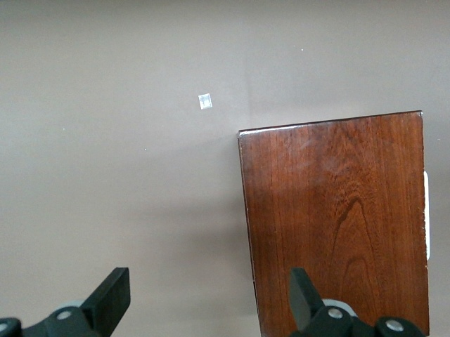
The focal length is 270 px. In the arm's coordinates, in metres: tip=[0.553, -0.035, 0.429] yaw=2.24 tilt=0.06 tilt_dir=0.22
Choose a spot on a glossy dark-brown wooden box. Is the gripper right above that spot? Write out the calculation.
Glossy dark-brown wooden box: pixel (335, 194)
Where the gripper would land: (227, 172)
Offset right in the picture ~ 0.158 m
Offset up in the picture ~ -0.005 m
Picture right, in the arm's axes = (cos(yaw), sin(yaw)) = (cos(2.24), sin(2.24)) = (-0.620, 0.784)
Picture up, in the arm's axes = (-sin(yaw), cos(yaw)) = (-0.784, -0.620)
Move = offset right * picture right + offset up * picture up = 0.158 * (-0.620, 0.784) + (-0.005) * (-0.784, -0.620) = (-0.094, 0.127) m
New position = tip + move = (0.553, -0.035) + (-0.094, 0.127) = (0.459, 0.092) m
Length of the move = sqrt((-0.094)**2 + 0.127**2) = 0.158 m
Lined up (within 0.02 m)? 0.158 >= 0.02, so no
